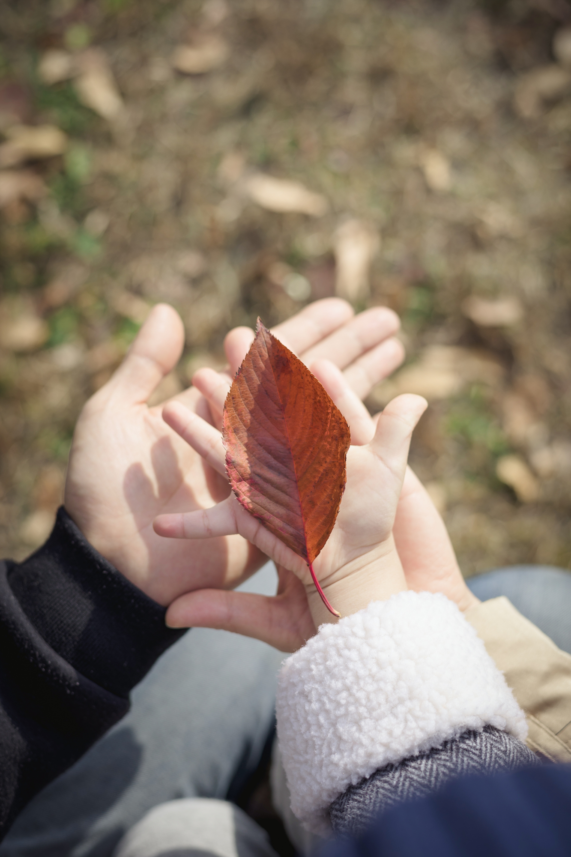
how far away is the red autumn leaf at pixel (285, 447) from the camera in this shot
Answer: Approximately 28.4 cm
For this image, determine the depth of the white fleece cuff at pixel (382, 696).
Answer: Approximately 27.4 cm
quick q: pixel (448, 688) farther from cam than pixel (105, 515)? Write 1 for yes and 0 for no.
Answer: 0
What's the z-distance of pixel (46, 654) from the camera?
Answer: Approximately 32.7 cm
How far off is pixel (370, 461) from whoever took this picture?
Answer: Approximately 31.3 cm
